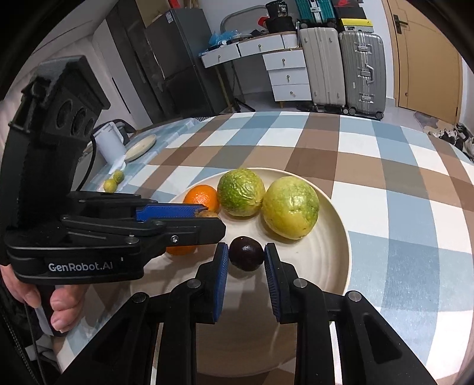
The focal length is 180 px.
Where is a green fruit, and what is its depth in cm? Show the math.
Position in the image: (240, 192)
Opposite edges: (232, 216), (247, 168)
Span in the image = sqrt((247 - 232)**2 + (216 - 168)**2) = 50 px
Physical span ~ 4.5 cm
Distance from the camera = focal length * physical span / span in the image = 180 * 4.5 / 50 = 16.2 cm
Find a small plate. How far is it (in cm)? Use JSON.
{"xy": [141, 145], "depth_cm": 74.2}
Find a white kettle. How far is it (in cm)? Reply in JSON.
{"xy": [110, 144], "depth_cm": 74.1}
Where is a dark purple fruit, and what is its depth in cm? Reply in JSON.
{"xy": [246, 253], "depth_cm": 11.5}
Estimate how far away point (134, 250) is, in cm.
6.6
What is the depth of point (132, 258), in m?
0.07
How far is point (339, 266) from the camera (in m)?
0.11
